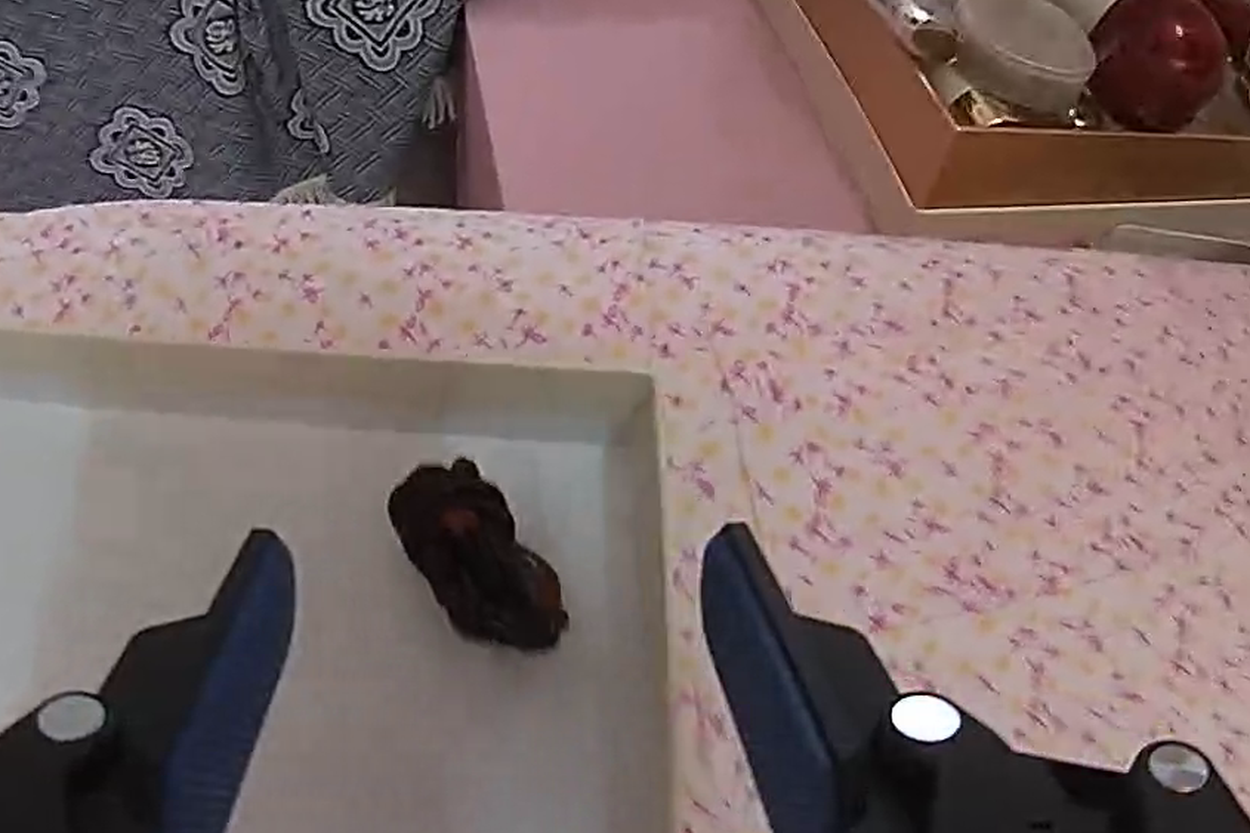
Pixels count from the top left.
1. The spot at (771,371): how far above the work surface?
0.000 meters
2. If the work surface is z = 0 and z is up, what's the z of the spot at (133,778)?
0.125 meters
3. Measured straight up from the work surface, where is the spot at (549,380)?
0.028 meters
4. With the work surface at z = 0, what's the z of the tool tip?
0.081 meters
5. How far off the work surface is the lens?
0.206 meters
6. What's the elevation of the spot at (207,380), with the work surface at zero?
0.018 meters
